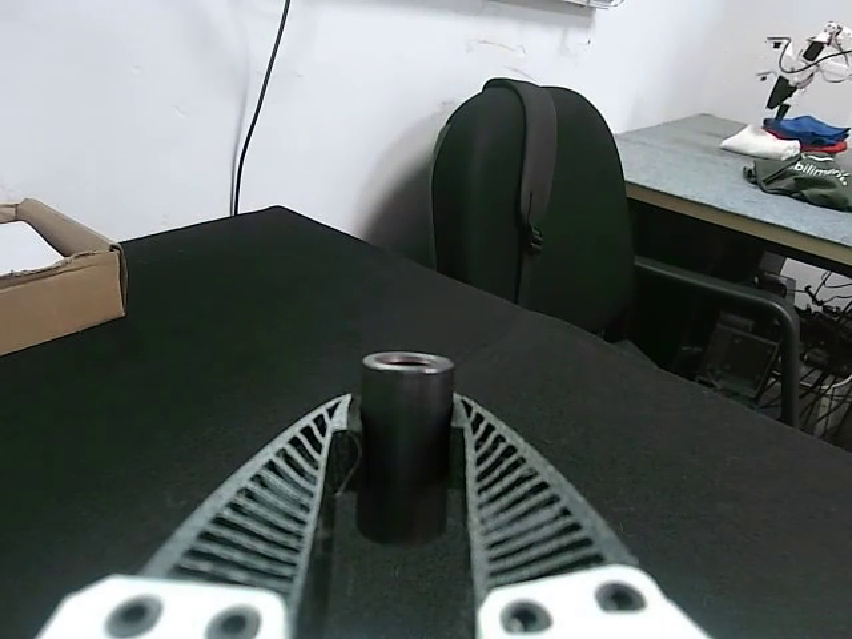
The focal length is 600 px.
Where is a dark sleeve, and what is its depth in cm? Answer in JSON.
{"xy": [402, 441], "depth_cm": 12.8}
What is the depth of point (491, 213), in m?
0.82
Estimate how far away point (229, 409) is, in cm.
34.5
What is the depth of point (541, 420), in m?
0.37
